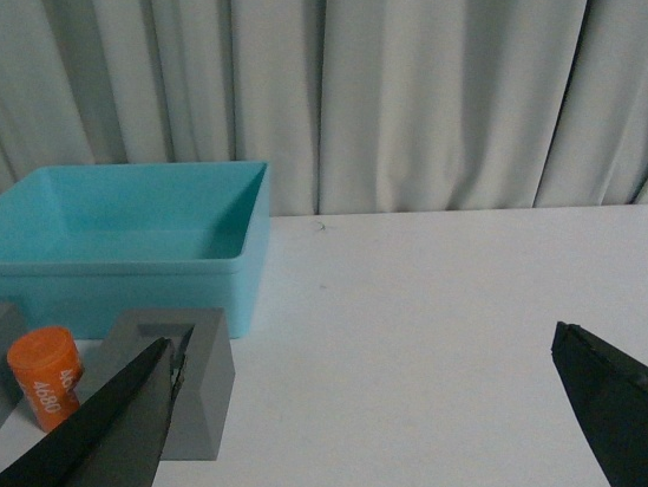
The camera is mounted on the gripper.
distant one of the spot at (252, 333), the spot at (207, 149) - the spot at (207, 149)
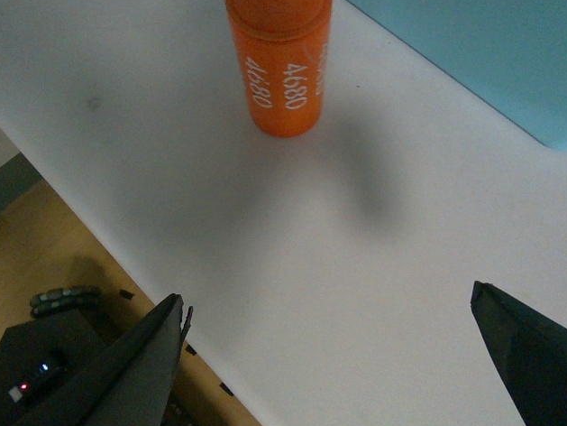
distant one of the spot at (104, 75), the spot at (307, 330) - the spot at (104, 75)
